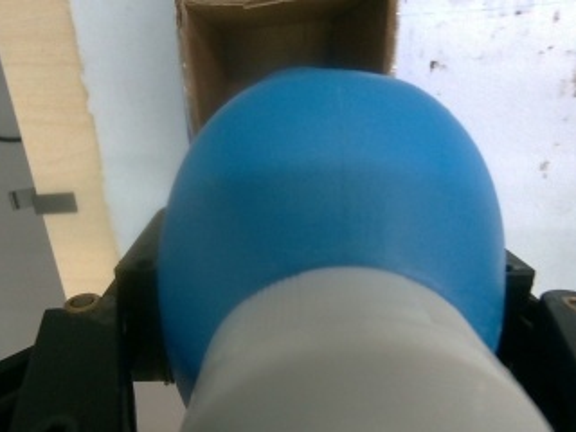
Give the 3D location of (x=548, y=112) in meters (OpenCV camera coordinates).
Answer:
(0.228, -0.091, 0.356)

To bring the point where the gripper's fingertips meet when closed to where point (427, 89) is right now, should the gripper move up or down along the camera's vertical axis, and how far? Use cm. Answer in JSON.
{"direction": "up", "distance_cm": 11.6}

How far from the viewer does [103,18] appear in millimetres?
323

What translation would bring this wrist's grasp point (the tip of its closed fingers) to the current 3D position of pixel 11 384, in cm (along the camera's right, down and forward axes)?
(-5.8, 2.7, -3.9)

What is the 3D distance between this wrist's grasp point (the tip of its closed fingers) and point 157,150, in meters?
0.286

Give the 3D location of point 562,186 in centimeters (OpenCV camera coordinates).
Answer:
(25.6, -2.8, 37.8)

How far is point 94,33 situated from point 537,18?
1.219 ft

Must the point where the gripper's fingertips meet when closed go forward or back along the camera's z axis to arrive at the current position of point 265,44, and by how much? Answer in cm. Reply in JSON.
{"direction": "forward", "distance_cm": 21.2}

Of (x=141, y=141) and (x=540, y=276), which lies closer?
(x=141, y=141)

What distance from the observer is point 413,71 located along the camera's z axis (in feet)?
1.110

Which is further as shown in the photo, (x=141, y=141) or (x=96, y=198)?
(x=96, y=198)

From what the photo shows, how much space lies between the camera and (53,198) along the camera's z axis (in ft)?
1.262

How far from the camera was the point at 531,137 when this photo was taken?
0.363m

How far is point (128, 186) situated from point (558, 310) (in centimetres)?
36.1

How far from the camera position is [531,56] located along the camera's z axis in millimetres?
340

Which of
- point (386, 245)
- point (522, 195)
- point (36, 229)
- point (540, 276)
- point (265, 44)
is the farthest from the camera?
point (36, 229)

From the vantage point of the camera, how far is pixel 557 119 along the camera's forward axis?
1.174 ft

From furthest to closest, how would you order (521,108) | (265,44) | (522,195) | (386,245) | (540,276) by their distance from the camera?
(540,276) > (522,195) > (521,108) > (265,44) > (386,245)

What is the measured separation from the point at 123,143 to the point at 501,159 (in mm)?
350

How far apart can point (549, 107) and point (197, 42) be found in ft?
1.038

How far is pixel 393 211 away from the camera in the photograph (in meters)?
0.076

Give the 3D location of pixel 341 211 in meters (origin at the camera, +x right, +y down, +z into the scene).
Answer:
(0.010, -0.001, 0.075)

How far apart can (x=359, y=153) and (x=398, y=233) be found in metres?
0.017

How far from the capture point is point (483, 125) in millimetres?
357

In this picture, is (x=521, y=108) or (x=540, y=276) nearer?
(x=521, y=108)

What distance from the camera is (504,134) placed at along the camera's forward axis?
0.360 meters

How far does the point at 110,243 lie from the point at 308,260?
37.9 centimetres
